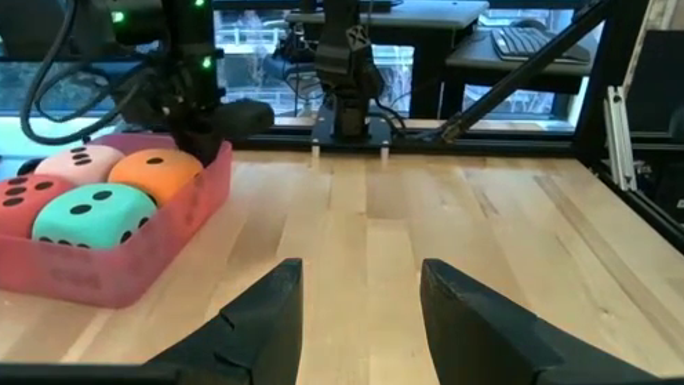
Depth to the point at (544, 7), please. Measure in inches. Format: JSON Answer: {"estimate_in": 97.9}
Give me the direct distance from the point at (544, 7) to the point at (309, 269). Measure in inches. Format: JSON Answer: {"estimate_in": 101.3}
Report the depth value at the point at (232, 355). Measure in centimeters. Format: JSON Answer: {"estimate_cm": 6.0}
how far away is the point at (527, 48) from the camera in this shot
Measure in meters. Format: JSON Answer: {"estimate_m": 1.038}
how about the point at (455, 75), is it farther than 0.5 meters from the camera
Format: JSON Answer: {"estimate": true}
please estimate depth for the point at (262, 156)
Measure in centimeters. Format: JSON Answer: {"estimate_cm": 67.4}
